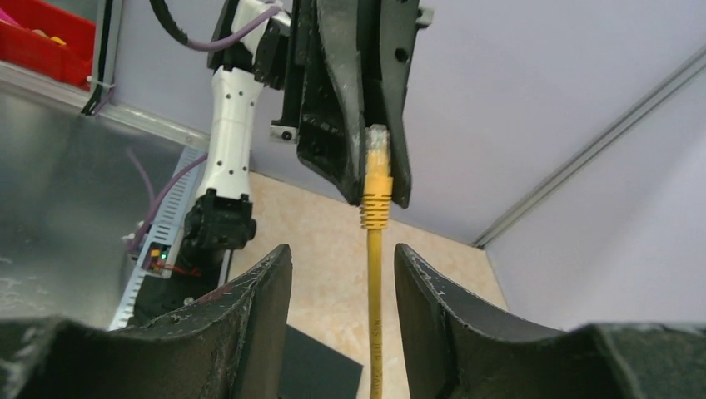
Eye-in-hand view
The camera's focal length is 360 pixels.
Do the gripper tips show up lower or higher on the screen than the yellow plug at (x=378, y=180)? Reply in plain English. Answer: The gripper tips are lower in the picture.
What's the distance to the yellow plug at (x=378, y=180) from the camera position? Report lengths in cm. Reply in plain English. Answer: 14.6 centimetres from the camera.
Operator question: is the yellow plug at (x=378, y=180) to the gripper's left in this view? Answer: no
